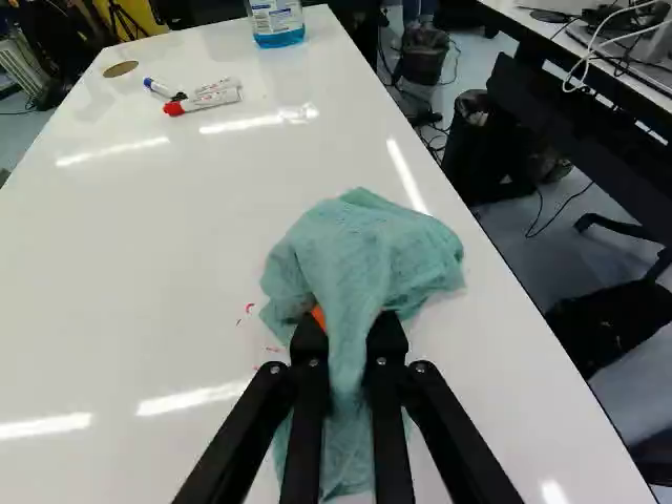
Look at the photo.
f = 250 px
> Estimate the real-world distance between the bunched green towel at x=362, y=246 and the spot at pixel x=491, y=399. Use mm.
140 millimeters.
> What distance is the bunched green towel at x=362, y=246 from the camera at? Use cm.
16.3 centimeters.
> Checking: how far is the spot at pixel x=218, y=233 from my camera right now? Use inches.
10.5 inches.
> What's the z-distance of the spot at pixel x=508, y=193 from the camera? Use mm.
1296 millimeters.
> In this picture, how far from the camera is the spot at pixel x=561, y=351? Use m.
0.187 meters.
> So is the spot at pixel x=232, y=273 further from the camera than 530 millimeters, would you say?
No.
